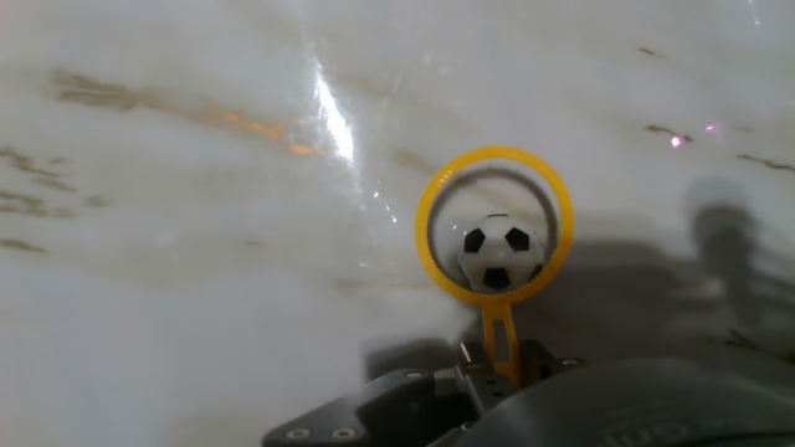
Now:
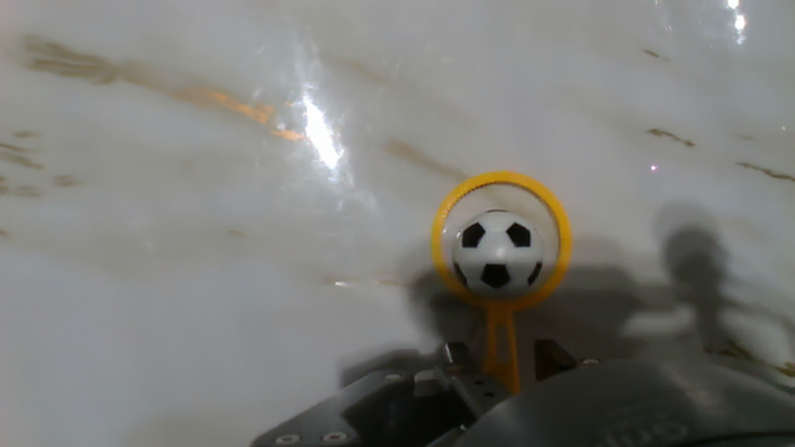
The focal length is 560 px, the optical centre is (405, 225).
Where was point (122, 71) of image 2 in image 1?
[142, 97]
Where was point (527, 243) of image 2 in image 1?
[525, 248]
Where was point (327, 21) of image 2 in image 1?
[330, 39]
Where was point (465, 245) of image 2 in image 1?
[466, 250]
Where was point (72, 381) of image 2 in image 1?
[114, 384]
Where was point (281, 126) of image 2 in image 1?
[291, 141]
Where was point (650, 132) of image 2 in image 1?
[647, 129]
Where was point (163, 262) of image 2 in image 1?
[190, 273]
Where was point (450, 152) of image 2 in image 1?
[452, 158]
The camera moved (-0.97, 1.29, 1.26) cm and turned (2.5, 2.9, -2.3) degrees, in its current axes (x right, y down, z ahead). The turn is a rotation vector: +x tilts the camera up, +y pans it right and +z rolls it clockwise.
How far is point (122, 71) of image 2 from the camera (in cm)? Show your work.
Match in image 1: (142, 97)
Lens distortion: small
Without the rotation = (142, 97) rotated by (-2.5, -2.9, 2.3) degrees = (114, 108)
Parallax in y = 108 − 71 = 37 px
Pixels from centre = 108 − 225 = -117 px
Depth = (focal length × move down − pixels from centre × move ahead) / parallax = (560 × 1.29 − (-117) × 1.26) / 37 = (722.4 − (-147.42)) / 37 = 869.82 / 37 = 23.5 cm
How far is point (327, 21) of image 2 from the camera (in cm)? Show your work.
Match in image 1: (330, 39)
Lens distortion: small
Without the rotation = (330, 39) rotated by (-2.5, -2.9, 2.3) degrees = (309, 61)
Parallax in y = 61 − 21 = 40 px
Pixels from centre = 61 − 225 = -164 px
Depth = (focal length × move down − pixels from centre × move ahead) / parallax = (560 × 1.29 − (-164) × 1.26) / 40 = (722.4 − (-206.64)) / 40 = 929.04 / 40 = 23.2 cm
